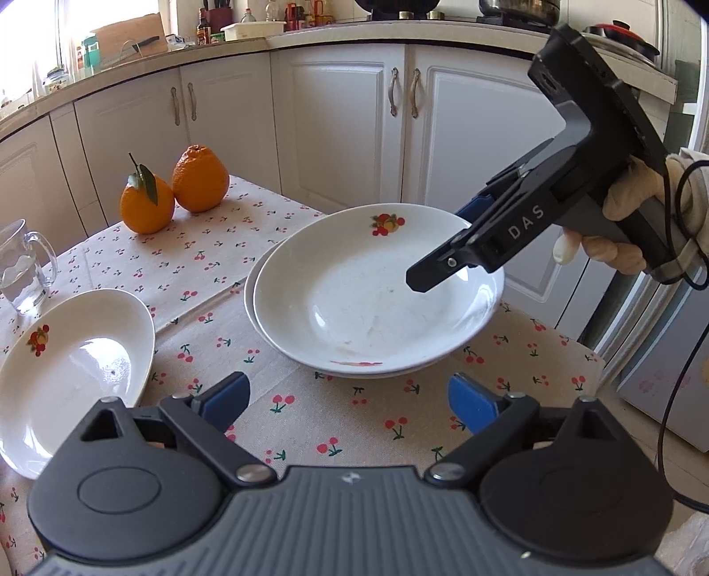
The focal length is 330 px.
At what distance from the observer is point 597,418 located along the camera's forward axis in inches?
2.78

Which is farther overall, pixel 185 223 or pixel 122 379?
pixel 185 223

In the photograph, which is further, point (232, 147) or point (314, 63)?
point (232, 147)

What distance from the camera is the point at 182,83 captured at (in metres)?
0.839

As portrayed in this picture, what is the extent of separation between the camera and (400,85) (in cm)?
75.6

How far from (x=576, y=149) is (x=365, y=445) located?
0.200 m

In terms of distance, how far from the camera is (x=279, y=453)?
17.7cm

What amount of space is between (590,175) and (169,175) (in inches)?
47.79

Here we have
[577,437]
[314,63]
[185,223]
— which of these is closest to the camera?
[577,437]

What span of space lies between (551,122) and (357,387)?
2.339 feet

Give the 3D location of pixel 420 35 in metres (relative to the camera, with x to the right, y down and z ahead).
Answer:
(0.167, -0.632, 0.596)

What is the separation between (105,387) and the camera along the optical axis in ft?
0.656

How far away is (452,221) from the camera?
0.261m

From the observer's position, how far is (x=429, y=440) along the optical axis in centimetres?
18.3

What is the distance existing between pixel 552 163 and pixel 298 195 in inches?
51.52

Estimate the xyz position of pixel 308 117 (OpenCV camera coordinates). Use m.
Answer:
(-0.154, -0.652, 1.065)

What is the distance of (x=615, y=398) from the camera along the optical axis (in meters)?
0.735

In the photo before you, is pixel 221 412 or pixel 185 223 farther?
pixel 185 223

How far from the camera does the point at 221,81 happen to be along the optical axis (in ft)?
3.074

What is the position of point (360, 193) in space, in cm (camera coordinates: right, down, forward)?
(3.2, -35.8, 109.8)

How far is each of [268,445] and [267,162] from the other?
131.8 centimetres

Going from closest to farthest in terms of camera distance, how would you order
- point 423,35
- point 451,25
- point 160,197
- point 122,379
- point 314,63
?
point 122,379, point 160,197, point 451,25, point 423,35, point 314,63

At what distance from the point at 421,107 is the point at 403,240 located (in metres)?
0.679
